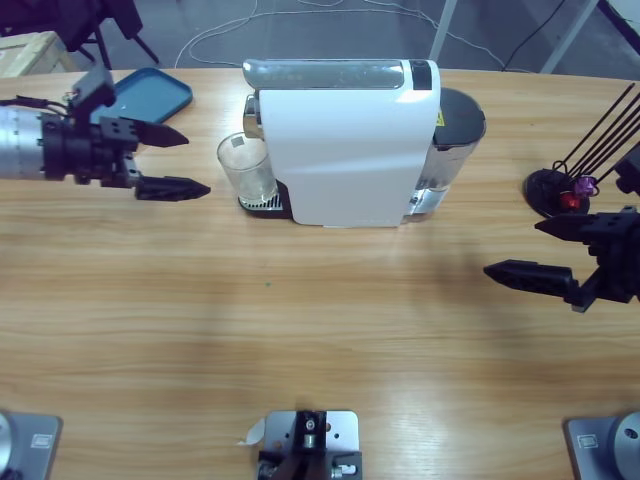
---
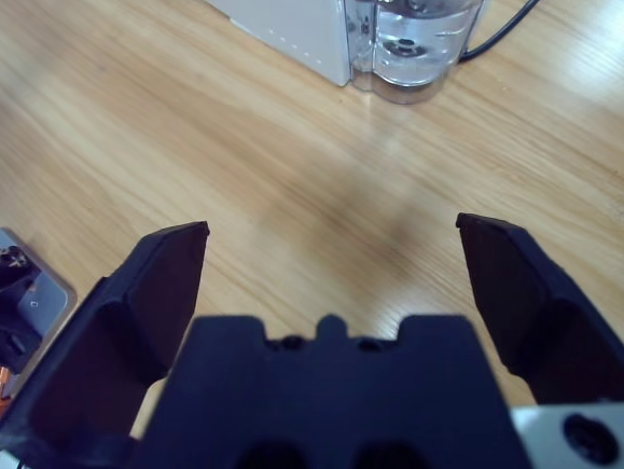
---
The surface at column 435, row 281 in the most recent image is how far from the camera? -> 9.1 inches.
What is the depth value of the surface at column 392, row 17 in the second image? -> 7.0 inches.
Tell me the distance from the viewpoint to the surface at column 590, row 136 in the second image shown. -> 9.0 inches.
